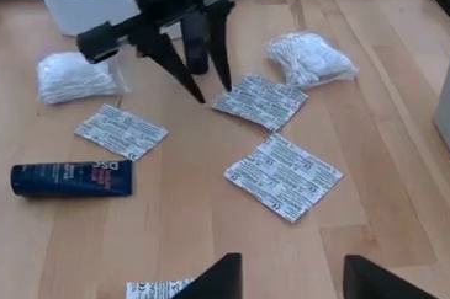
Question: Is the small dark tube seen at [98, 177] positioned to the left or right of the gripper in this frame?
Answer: Left.

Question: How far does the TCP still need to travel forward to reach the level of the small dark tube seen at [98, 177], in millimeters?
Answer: Approx. 263 millimetres.

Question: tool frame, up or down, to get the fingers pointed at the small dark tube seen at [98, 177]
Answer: Down.

